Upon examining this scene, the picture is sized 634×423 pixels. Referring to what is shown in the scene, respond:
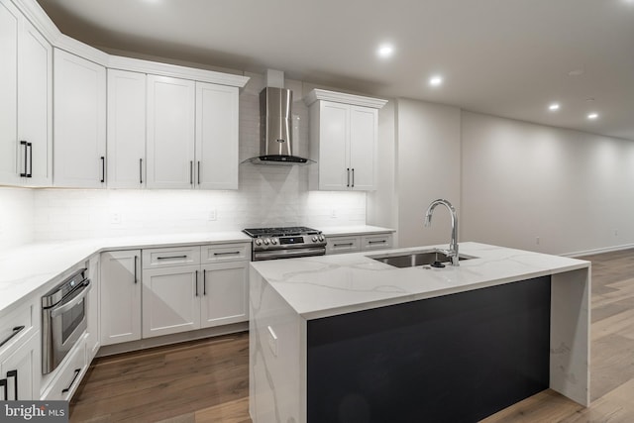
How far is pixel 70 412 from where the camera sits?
199 cm

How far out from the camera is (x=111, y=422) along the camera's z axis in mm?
1905

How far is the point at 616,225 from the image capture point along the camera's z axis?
7633mm

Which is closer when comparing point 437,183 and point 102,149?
point 102,149

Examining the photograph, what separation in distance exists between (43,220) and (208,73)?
201cm

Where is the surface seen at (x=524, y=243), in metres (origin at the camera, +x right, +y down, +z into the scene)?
(3.97, 0.61, 6.04)

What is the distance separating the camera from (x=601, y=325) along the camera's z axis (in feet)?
10.8

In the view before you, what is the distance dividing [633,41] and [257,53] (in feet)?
11.6

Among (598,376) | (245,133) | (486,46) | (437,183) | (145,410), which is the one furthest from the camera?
(437,183)

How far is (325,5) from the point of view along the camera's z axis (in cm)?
240

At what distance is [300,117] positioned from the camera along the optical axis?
3.93 m

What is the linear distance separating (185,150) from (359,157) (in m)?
2.01

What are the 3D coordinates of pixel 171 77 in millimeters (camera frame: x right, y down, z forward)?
(-1378, -1270, 3004)

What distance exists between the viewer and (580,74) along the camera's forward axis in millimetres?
3707

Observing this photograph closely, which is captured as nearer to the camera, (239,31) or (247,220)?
(239,31)

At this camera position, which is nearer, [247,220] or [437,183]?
[247,220]

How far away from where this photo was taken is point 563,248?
21.8ft

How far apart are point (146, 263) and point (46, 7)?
2.09 metres

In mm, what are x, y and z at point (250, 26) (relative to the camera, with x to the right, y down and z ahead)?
(-569, -1576, 2691)

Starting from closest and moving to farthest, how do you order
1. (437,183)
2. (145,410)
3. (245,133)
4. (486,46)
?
1. (145,410)
2. (486,46)
3. (245,133)
4. (437,183)

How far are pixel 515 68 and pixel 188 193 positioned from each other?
3882mm

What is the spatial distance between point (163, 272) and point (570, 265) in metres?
3.01

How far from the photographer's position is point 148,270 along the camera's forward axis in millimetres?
2730
